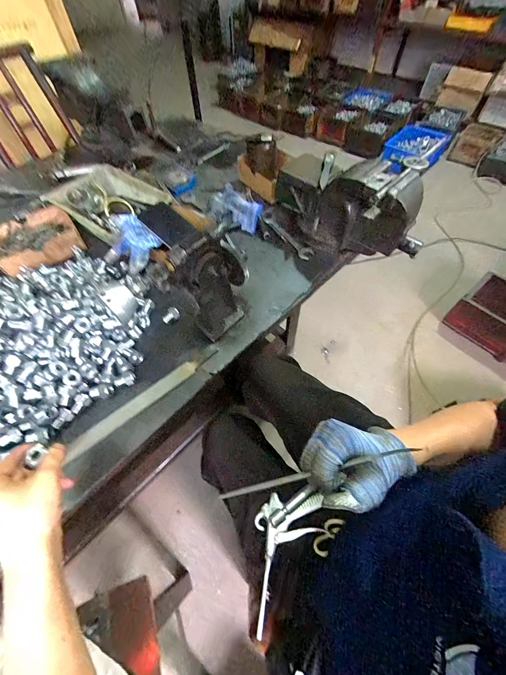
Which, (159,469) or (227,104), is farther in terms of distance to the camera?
(227,104)

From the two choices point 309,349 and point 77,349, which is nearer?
point 77,349

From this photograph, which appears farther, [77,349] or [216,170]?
[216,170]

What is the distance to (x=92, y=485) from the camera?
37.1 cm

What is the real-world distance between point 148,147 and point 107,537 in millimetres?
1185

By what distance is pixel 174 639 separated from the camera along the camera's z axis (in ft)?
2.196

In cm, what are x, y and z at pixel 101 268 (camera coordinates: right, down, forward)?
(-30.8, -14.1, 54.9)

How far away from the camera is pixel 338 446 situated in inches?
10.03

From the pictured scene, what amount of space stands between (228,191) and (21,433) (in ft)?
2.031

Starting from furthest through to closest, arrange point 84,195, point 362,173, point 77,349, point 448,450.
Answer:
point 84,195, point 362,173, point 77,349, point 448,450

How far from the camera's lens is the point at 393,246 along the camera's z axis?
552mm

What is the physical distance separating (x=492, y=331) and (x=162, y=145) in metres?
1.421

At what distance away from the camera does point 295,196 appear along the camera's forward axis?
24.00 inches

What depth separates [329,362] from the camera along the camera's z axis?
3.713 feet

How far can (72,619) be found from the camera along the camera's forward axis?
0.224m

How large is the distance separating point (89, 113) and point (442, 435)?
3.756ft

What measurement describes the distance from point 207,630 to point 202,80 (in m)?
2.265

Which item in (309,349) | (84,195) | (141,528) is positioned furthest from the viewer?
(309,349)

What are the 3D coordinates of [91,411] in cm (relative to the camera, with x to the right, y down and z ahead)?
(-24.8, 11.3, 41.5)

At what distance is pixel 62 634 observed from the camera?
209 mm

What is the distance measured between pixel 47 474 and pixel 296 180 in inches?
25.32

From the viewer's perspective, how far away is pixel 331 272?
59.2cm

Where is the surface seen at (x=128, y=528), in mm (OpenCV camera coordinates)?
(-363, 558, 786)
